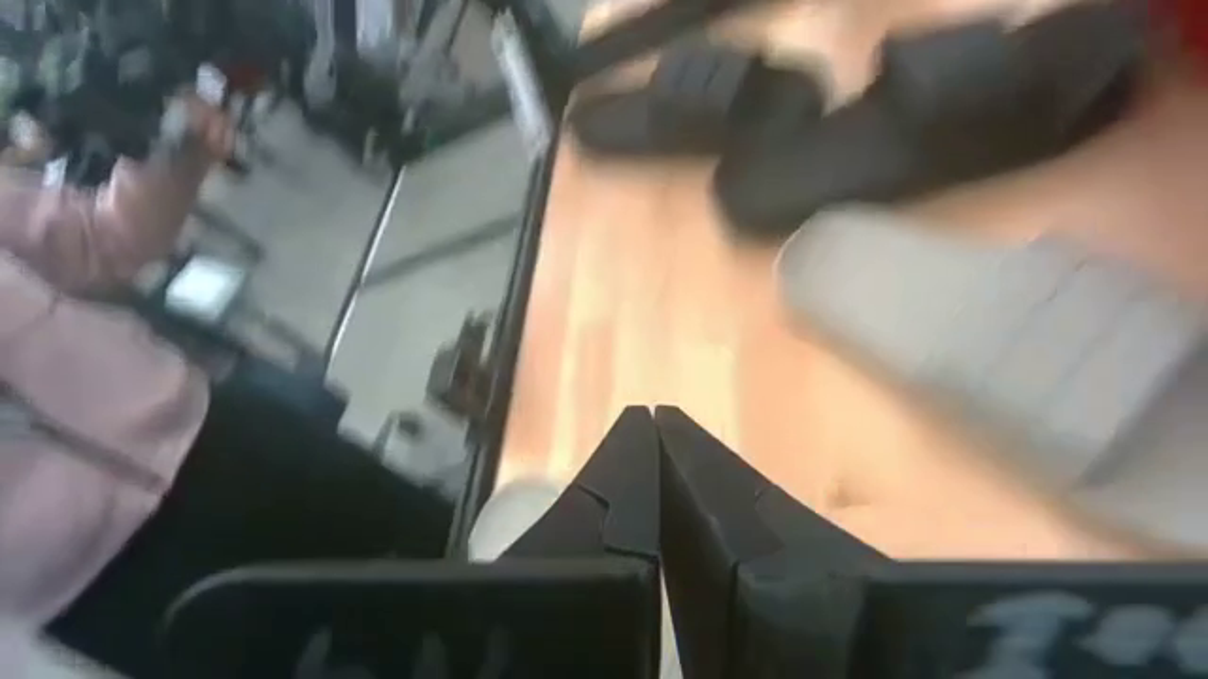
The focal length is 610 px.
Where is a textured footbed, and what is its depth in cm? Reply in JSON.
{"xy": [1029, 331], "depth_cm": 28.6}
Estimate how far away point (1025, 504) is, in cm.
28.2
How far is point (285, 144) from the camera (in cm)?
411.5
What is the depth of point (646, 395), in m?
0.428
